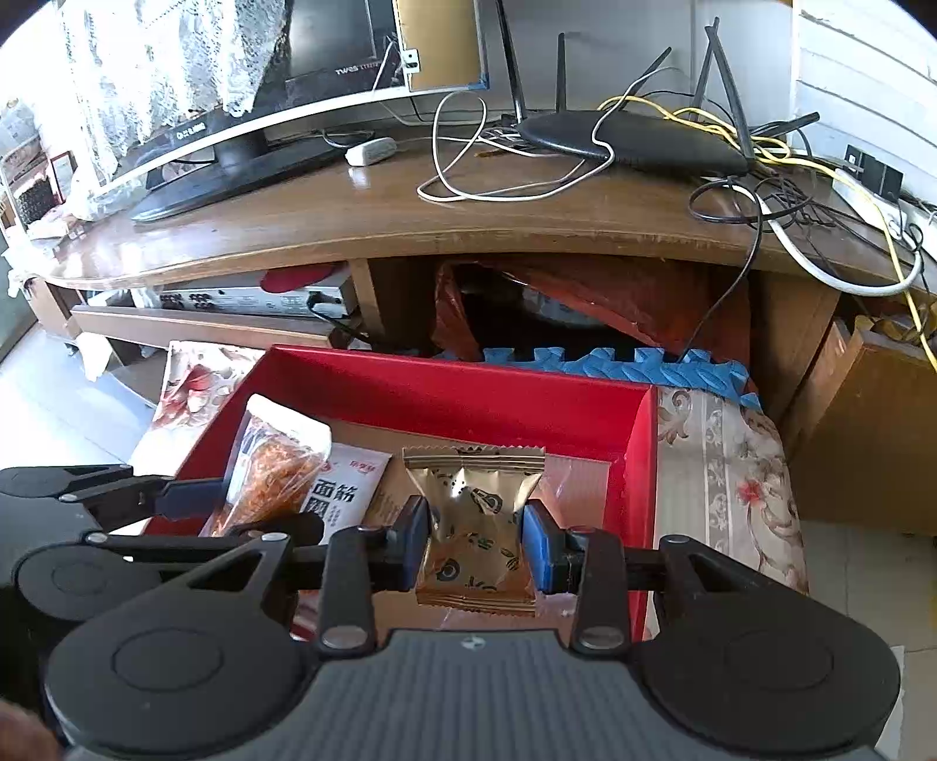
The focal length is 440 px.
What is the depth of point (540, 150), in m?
0.371
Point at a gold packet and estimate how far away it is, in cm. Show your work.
Position in the image: (476, 490)
Edges: (464, 609), (474, 446)
Size in pixels = √((474 - 464)² + (609 - 446)²) = 163 px
True size ≈ 5.5 cm
Distance from the camera = focal length · true size / size in pixels = 440 · 5.5 / 163 = 14.8 cm
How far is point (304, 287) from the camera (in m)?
0.381
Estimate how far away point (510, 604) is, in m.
0.132
